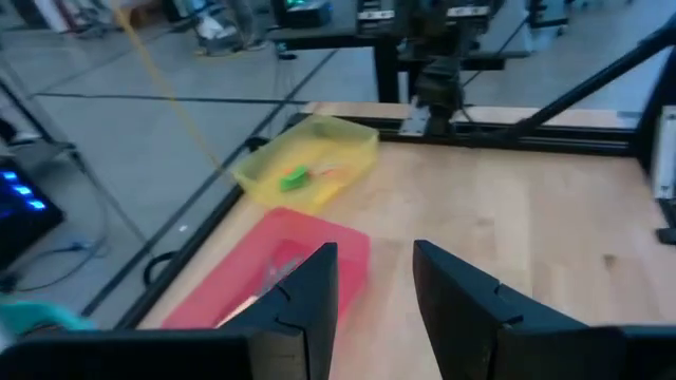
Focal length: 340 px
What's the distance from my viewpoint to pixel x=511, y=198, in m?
0.608 m
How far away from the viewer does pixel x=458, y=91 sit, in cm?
66.5 cm
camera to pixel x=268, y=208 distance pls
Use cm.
67.5 cm
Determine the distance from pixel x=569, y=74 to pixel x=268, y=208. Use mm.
2813 mm
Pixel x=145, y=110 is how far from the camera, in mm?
3351 mm
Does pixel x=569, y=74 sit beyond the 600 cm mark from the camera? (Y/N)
N
